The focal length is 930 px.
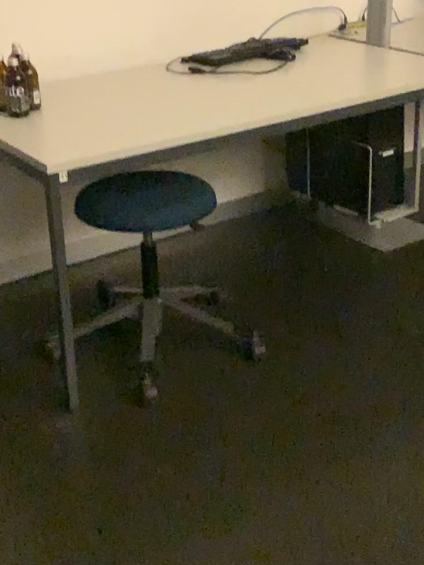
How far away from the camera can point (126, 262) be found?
3320 mm

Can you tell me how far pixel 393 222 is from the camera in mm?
3545

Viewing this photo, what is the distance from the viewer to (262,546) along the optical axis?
2.10 metres

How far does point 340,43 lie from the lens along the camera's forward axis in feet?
11.3

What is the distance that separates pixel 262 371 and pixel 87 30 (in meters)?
1.37

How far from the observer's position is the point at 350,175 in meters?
3.61

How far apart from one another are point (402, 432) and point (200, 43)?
1.77 metres

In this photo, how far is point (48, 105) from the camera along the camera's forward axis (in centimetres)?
276

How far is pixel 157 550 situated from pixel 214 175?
2.01 metres

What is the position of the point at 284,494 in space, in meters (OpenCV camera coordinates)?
(0.17, 0.51, 2.26)

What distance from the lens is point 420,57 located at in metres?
3.29

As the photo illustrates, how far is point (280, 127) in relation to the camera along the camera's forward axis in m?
2.69

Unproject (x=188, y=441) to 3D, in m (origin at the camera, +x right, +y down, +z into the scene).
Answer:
(-0.06, 0.42, 2.47)

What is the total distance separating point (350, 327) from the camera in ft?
9.80

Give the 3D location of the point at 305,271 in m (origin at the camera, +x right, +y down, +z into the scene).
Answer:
(0.34, -0.04, 3.36)
